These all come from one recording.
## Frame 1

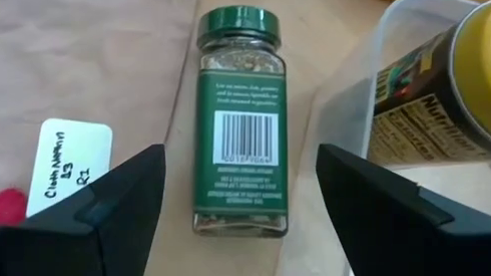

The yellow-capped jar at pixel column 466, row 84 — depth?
3.5 inches
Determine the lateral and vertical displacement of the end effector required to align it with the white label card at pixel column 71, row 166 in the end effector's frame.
3.3 inches left, then 1.3 inches down
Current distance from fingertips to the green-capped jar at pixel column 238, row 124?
1.5 inches
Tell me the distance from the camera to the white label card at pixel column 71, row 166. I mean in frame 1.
6.5 inches
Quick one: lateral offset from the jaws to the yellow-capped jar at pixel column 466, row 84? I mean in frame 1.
2.3 inches right
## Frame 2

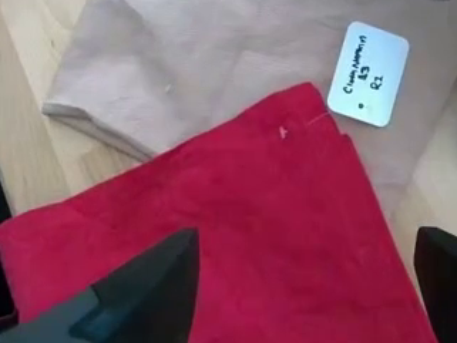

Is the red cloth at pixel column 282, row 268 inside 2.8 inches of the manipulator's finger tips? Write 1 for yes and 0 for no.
0
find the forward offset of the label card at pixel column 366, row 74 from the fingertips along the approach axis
6.0 inches
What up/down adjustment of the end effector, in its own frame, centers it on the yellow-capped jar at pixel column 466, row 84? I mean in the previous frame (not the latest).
1.2 inches up
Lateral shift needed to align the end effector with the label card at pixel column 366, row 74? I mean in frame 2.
1.7 inches right
